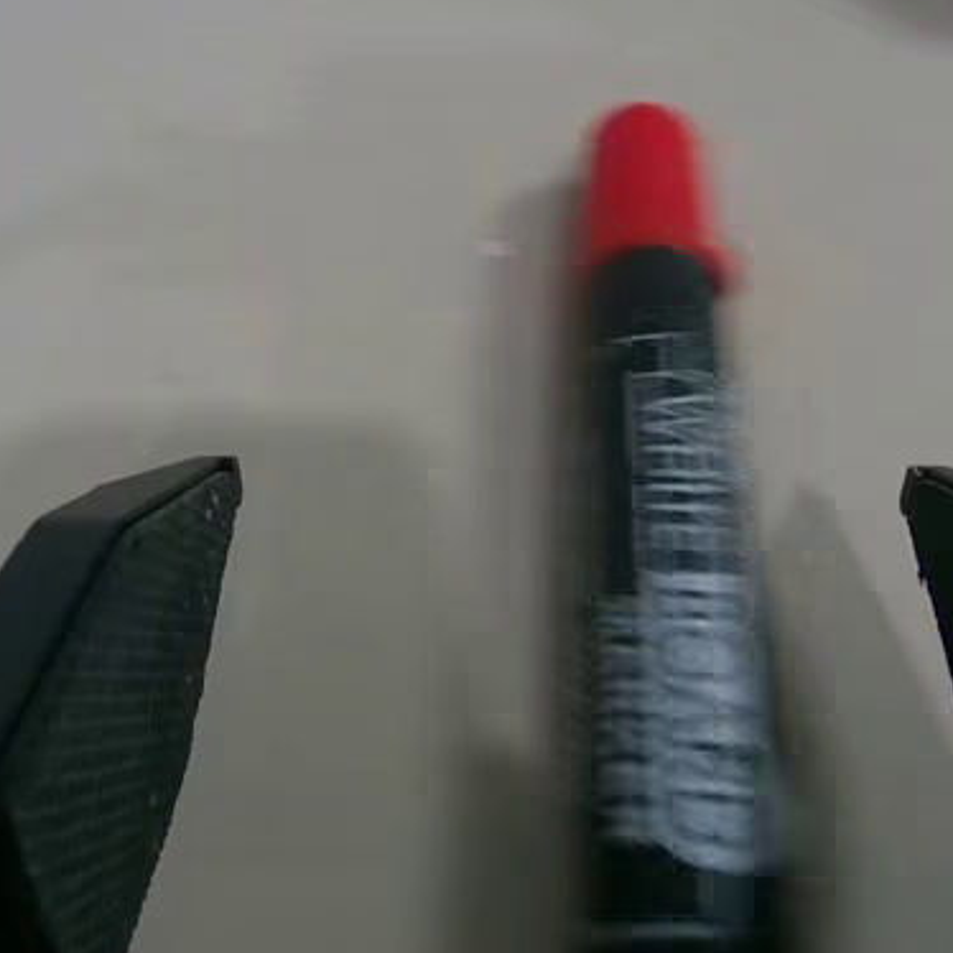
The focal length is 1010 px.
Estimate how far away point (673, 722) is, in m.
0.089
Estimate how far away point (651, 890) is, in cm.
8.2
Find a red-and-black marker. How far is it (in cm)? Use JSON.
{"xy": [676, 778], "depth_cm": 8.7}
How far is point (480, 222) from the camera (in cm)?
14.6
